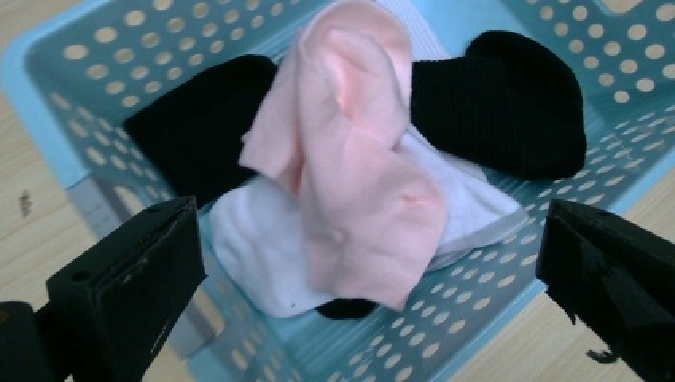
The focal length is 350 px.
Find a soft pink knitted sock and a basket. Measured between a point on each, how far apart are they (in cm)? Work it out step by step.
Soft pink knitted sock: at (331, 123), depth ≈ 16.9 cm
Basket: at (93, 66), depth ≈ 16.6 cm
Gap in the image plane ≈ 11.9 cm
Depth gap = 16.9 - 16.6 = 0.3 cm
Total distance = sqrt(gap in the image plane^2 + depth gap^2) = sqrt(11.9^2 + 0.3^2) = 11.9 cm
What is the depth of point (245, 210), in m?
0.21
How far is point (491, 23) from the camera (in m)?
0.25
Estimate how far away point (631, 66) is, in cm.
21.2
